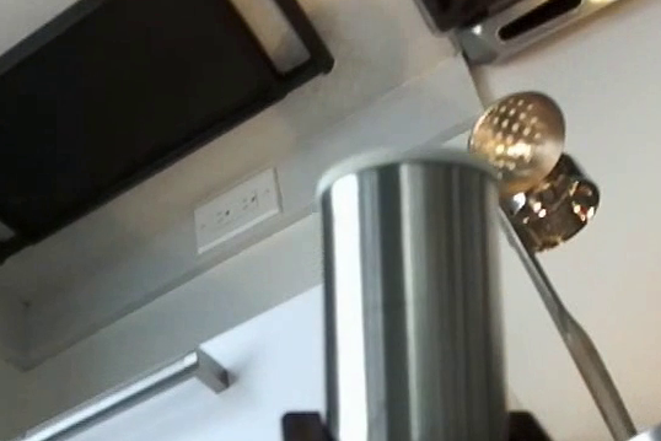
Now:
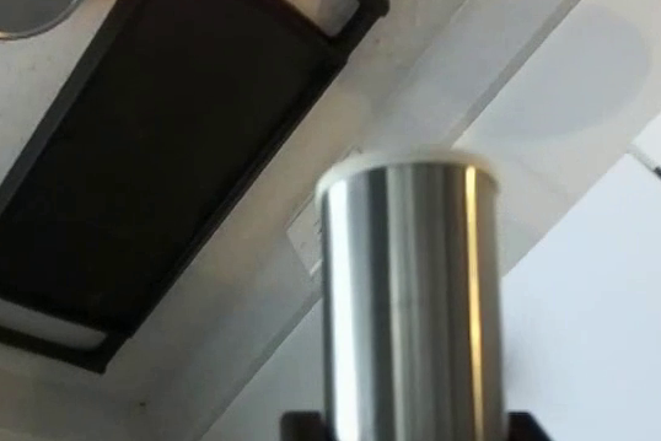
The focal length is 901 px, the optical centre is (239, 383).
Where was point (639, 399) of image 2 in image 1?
hidden
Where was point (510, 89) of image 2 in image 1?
hidden
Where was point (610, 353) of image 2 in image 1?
[298, 379]
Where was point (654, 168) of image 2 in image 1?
hidden
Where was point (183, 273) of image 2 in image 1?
[97, 209]
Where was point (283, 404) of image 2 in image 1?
[136, 347]
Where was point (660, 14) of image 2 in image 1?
hidden
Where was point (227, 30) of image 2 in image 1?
[198, 33]
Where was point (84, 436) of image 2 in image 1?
out of view
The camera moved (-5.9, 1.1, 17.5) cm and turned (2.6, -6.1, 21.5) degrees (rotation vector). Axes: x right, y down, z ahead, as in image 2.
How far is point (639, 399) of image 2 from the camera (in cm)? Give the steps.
Match in image 1: hidden, so can't triangulate
Estimated depth ≈ 35.9 cm
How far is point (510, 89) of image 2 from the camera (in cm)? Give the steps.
Match in image 1: hidden, so can't triangulate
Estimated depth ≈ 86.0 cm
